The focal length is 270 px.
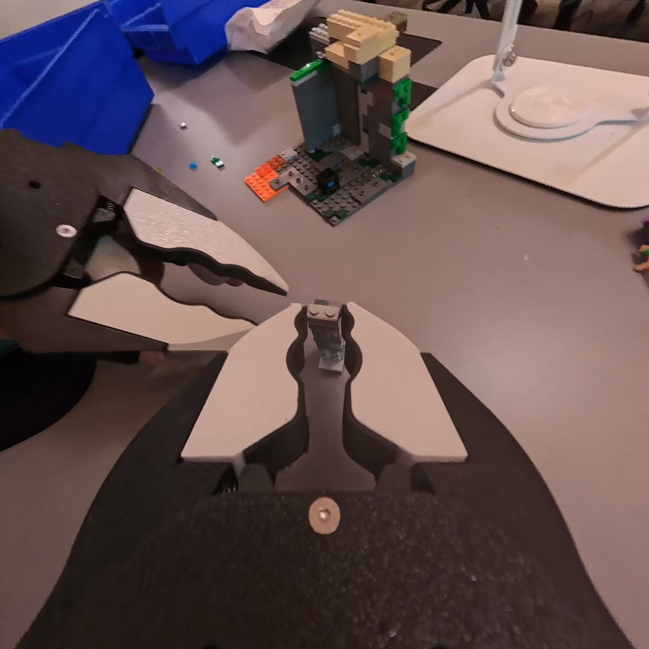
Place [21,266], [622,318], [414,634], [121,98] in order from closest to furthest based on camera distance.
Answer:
[414,634]
[21,266]
[622,318]
[121,98]

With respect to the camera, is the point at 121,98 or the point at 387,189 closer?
the point at 387,189

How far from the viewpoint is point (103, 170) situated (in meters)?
0.132

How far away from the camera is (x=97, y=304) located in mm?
122

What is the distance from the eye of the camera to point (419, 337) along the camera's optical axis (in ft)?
0.630

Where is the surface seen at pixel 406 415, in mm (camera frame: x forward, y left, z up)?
(73, -22, -24)

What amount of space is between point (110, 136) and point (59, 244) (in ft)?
1.145

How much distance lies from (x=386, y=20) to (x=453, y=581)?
32.6 centimetres

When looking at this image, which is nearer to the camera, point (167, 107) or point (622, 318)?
point (622, 318)

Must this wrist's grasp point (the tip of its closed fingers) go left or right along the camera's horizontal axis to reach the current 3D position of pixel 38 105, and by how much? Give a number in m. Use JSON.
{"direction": "left", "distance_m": 0.280}

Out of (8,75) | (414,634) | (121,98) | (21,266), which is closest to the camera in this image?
(414,634)

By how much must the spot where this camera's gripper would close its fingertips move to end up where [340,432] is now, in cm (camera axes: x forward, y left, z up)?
(3.1, -1.0, -7.8)

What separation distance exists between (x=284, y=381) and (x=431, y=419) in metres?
0.042

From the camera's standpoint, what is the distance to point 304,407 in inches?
3.01

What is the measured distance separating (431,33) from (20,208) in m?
0.513

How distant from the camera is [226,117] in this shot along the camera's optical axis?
1.243 ft

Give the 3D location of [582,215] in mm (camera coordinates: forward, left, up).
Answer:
(209, -198, 84)

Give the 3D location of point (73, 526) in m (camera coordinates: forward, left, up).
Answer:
(0.180, 0.167, -0.134)

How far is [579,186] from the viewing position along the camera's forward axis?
21.6cm

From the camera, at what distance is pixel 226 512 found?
0.050 meters

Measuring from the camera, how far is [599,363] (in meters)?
0.164

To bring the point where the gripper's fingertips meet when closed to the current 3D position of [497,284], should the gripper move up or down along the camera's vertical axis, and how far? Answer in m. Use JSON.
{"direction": "up", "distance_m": 0.021}

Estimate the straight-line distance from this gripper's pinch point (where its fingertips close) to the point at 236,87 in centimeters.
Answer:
46.1

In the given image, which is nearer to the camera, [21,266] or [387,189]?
[21,266]

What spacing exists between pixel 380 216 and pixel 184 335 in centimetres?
19.5

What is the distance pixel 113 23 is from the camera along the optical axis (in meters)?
0.360

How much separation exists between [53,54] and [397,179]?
0.548 metres
